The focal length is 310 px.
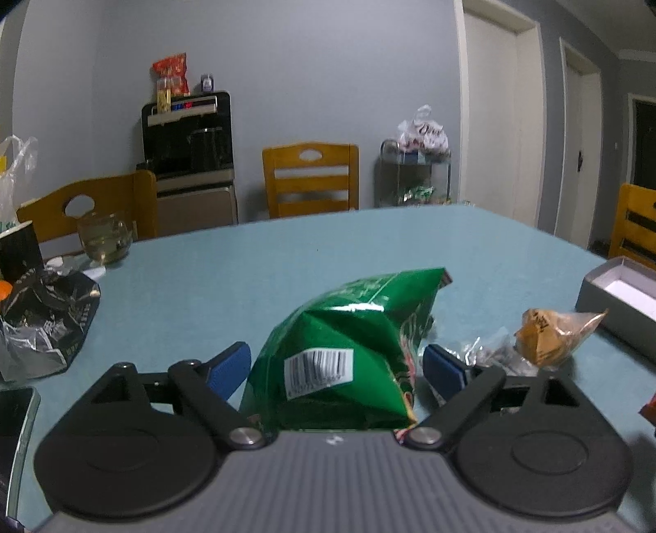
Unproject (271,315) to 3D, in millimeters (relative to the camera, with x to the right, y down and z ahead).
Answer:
(-59, 41, 287)

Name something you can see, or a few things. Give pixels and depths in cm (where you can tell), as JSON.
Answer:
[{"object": "green snack bag", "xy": [345, 349], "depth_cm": 11.1}, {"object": "crumpled black bag", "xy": [45, 324]}, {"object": "phone", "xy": [12, 431]}, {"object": "glass bowl", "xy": [105, 240]}]

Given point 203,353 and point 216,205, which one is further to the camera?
point 216,205

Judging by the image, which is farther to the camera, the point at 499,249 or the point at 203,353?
the point at 499,249

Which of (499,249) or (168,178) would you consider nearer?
(499,249)

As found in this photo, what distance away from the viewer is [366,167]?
4.955 ft

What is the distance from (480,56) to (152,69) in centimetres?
200.7

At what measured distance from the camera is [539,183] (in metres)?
1.907

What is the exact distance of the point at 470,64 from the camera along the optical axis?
1519 mm

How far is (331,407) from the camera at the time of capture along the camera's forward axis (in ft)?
0.337

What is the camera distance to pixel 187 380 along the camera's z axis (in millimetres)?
85

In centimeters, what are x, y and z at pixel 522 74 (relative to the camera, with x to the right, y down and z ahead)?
(150.9, -157.8, 168.3)

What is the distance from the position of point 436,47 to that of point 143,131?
63.10 inches

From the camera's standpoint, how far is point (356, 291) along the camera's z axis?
0.442ft

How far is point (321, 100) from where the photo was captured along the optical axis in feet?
4.281

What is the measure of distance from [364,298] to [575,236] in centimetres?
371.9

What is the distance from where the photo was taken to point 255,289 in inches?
13.26

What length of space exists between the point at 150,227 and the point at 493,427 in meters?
0.651
